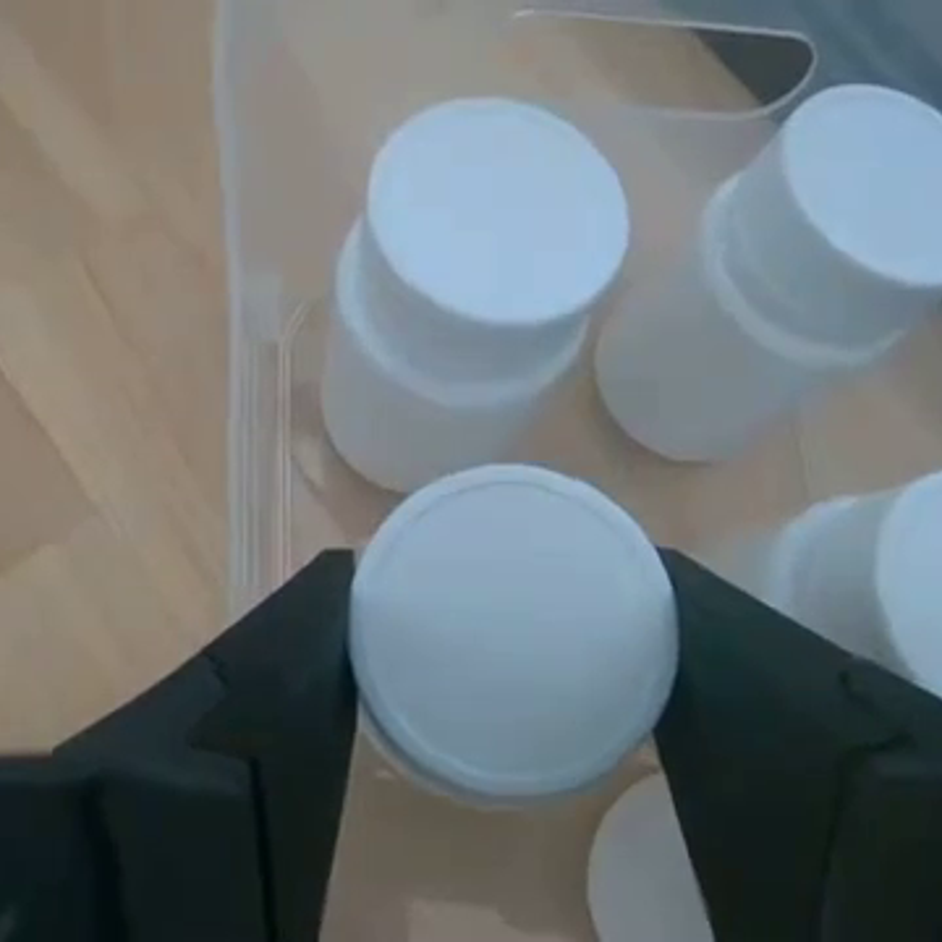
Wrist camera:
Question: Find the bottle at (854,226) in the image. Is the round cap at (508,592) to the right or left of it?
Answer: left

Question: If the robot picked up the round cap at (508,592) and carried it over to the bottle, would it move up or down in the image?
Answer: up

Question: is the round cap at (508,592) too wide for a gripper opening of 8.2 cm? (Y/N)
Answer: N

